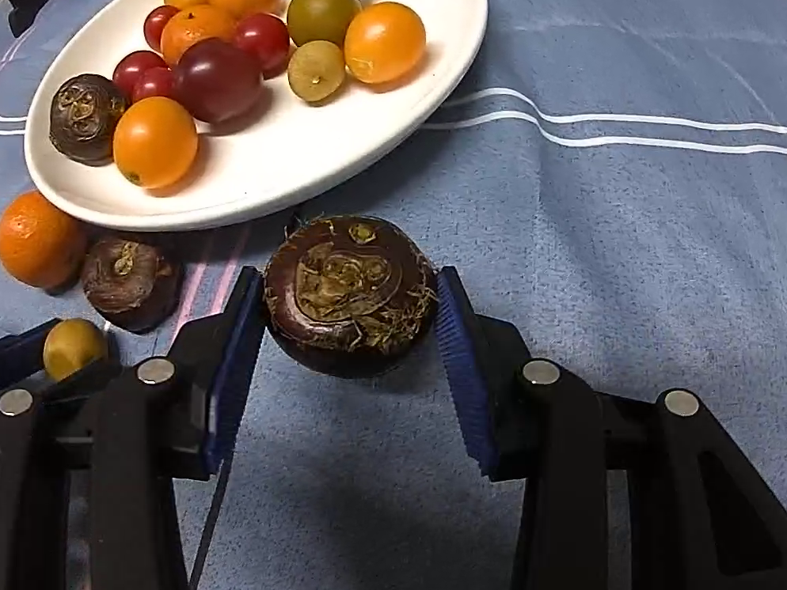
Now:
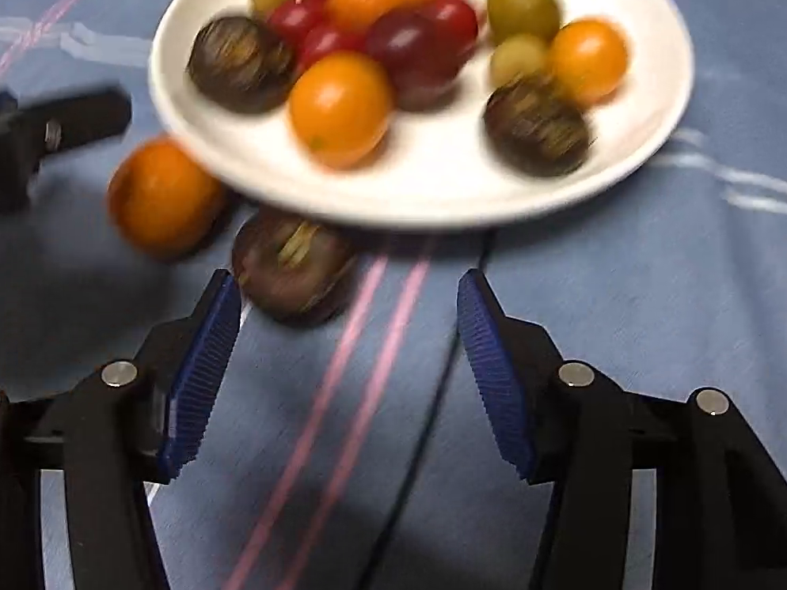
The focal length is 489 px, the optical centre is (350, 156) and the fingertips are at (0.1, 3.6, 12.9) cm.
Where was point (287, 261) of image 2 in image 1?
[118, 272]
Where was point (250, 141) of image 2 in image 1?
[97, 180]
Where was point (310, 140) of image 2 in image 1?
[129, 172]
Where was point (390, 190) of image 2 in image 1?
[206, 195]
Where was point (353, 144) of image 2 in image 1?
[166, 168]
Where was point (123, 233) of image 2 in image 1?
[14, 276]
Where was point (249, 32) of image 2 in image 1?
[91, 88]
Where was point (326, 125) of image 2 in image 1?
[138, 158]
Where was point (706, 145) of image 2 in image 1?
[530, 95]
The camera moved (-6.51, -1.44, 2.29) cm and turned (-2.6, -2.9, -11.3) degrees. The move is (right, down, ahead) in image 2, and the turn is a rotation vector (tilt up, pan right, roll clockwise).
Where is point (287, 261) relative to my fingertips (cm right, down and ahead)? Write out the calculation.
Same point in image 1: (118, 272)
Lens distortion: too large to triangulate
Depth ≈ 15.0 cm
Right of the camera = (x − centre x) × depth / focal length = (287 − 350) × 15.0 / 489 = -1.9 cm
Down from the camera = (y − centre y) × depth / focal length = (261 − 156) × 15.0 / 489 = 3.2 cm
From the fingertips = (right, down, depth) − fingertips = (-1.9, 3.2, 15.0) − (0.1, 3.6, 12.9) = (-2.0, -0.4, 2.1) cm
Would the fingertips close on that exact spot? no
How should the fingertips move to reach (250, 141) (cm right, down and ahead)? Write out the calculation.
Same point in image 1: (97, 180)
Lens distortion: too large to triangulate
Depth ≈ 19.7 cm
Right of the camera = (x − centre x) × depth / focal length = (250 − 350) × 19.7 / 489 = -4.0 cm
Down from the camera = (y − centre y) × depth / focal length = (141 − 156) × 19.7 / 489 = -0.6 cm
From the fingertips = (right, down, depth) − fingertips = (-4.0, -0.6, 19.7) − (0.1, 3.6, 12.9) = (-4.1, -4.2, 6.8) cm
Would the fingertips close on that exact spot? no
